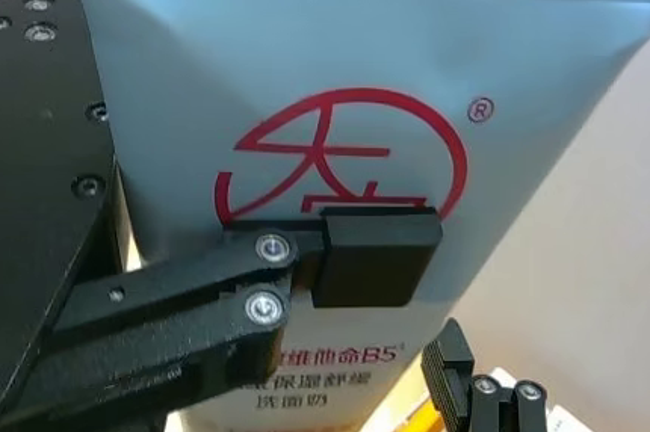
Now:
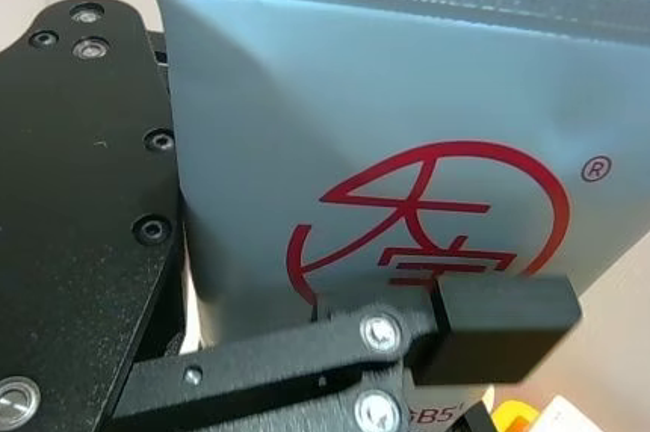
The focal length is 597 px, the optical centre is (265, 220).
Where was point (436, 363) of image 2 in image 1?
[324, 278]
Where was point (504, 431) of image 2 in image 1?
hidden
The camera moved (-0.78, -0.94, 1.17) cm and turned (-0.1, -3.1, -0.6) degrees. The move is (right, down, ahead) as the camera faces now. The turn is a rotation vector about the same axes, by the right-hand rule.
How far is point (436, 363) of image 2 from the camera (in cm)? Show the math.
Same point in image 1: (324, 278)
Lens distortion: small
With the camera's turn undone = (324, 278) rotated by (0.1, 3.1, 0.6) degrees = (356, 278)
Parallax in y = 278 − 363 = -85 px
Pixels from centre = 278 − 220 = 58 px
Depth = (focal length × move down − pixels from centre × move ahead) / parallax = (597 × (-0.94) − 58 × 1.17) / (-85) = (-561.18 − 67.86) / (-85) = -629.04 / (-85) = 7.4 cm
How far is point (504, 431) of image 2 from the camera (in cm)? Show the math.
Same point in image 1: hidden, so can't triangulate
Depth ≈ 33.1 cm
